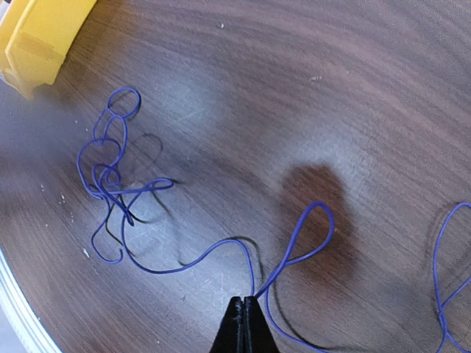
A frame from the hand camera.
the yellow bin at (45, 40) depth estimate (millimeters) = 178
horizontal and vertical TCP correction for the yellow bin (millimeters; use signs: + is right and up) = -204, 143
